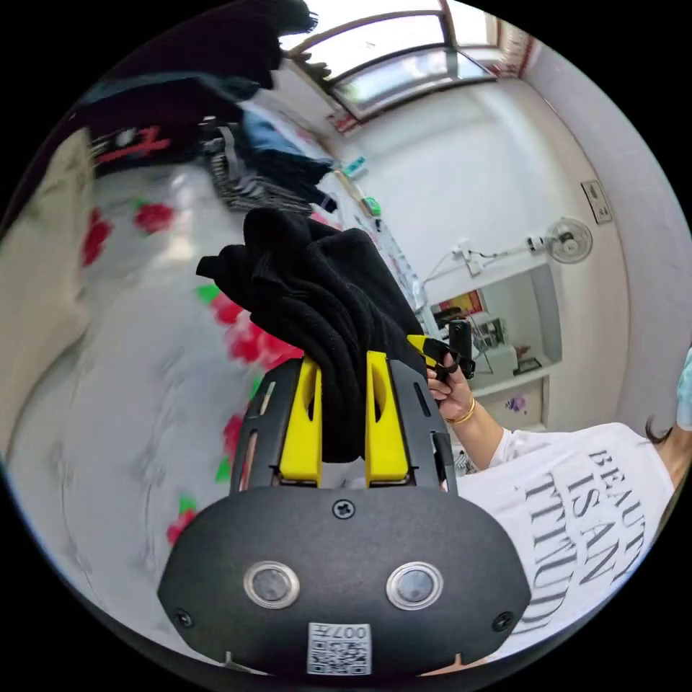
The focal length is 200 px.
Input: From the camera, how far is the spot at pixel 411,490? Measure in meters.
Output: Roughly 0.051 meters.
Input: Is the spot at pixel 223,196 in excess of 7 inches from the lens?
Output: Yes.
